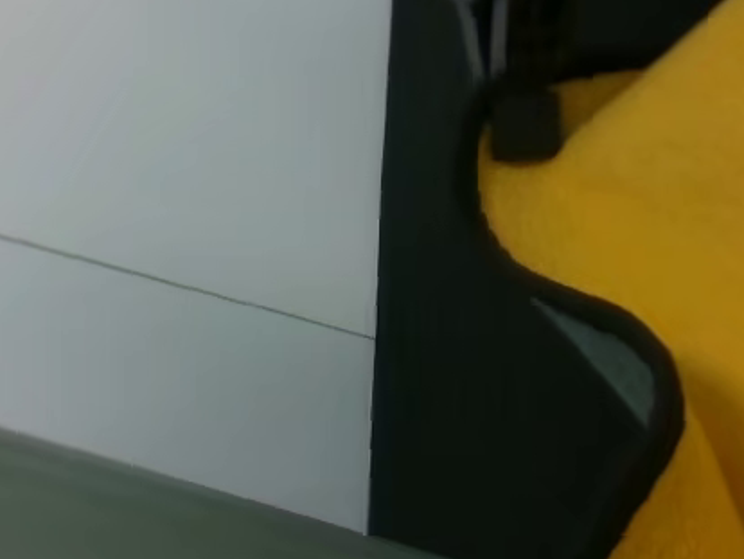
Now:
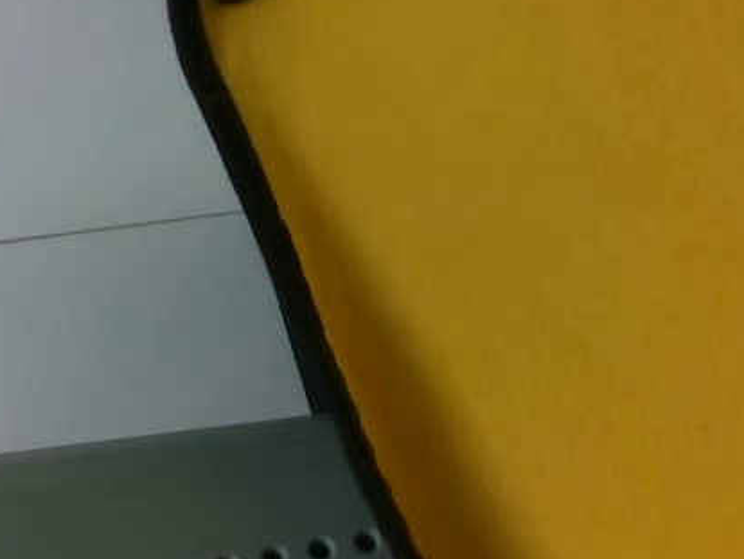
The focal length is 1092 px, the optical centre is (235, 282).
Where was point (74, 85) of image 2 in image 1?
[253, 162]
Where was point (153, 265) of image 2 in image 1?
[265, 352]
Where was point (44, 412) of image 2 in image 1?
[115, 446]
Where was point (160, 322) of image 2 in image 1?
[252, 408]
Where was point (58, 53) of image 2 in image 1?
[250, 128]
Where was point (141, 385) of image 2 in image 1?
[213, 459]
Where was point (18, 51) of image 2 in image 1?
[215, 113]
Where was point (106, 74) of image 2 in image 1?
[286, 164]
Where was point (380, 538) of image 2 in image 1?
out of view
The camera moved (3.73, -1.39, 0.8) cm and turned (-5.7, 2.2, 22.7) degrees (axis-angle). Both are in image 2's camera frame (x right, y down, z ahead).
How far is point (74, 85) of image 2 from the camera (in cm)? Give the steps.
Match in image 1: (253, 162)
Lens distortion: small
Without the rotation = (253, 162) rotated by (5.7, -2.2, -22.7) degrees = (142, 64)
Shift in x = 142 − 74 = 68 px
Pixels from centre = 142 − 235 = -93 px
Depth = (focal length × move right − pixels from centre × move ahead) / shift = (1092 × 3.73 − (-93) × 0.8) / 68 = (4073.16 − (-74.4)) / 68 = 4147.56 / 68 = 61.0 cm
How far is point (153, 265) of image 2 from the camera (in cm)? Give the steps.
Match in image 1: (265, 352)
Lens distortion: small
Without the rotation = (265, 352) rotated by (5.7, -2.2, -22.7) degrees = (228, 237)
Shift in x = 228 − 153 = 75 px
Pixels from centre = 228 − 235 = -7 px
Depth = (focal length × move right − pixels from centre × move ahead) / shift = (1092 × 3.73 − (-7) × 0.8) / 75 = (4073.16 − (-5.6)) / 75 = 4078.76 / 75 = 54.4 cm
